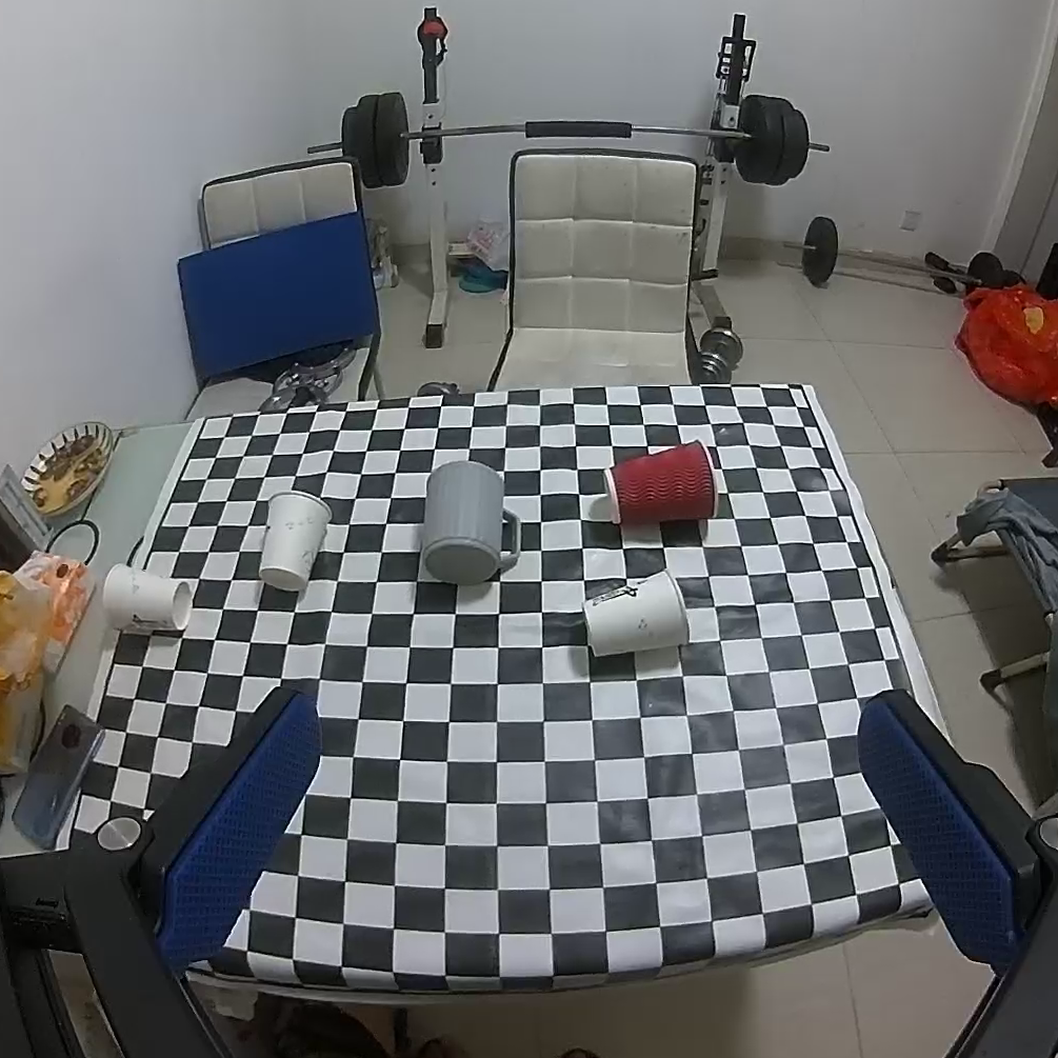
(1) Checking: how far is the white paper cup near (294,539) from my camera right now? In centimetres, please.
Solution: 62.5 centimetres.
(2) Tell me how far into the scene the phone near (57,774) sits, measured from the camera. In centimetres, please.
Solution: 46.8 centimetres.
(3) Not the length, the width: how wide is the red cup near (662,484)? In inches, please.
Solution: 3.1 inches.
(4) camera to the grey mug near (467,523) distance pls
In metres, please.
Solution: 0.621 metres.
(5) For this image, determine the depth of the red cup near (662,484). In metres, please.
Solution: 0.679 metres.
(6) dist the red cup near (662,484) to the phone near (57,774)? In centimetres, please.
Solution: 73.5 centimetres.
